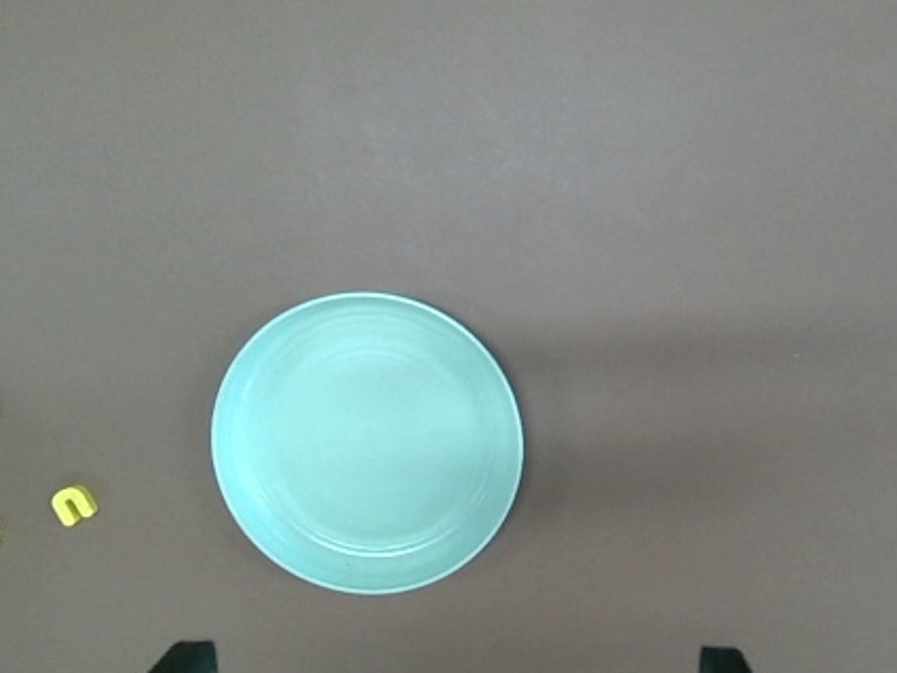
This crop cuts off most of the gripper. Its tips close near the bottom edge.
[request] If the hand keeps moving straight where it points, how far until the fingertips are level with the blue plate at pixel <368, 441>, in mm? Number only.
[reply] 374
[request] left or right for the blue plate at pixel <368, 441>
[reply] left
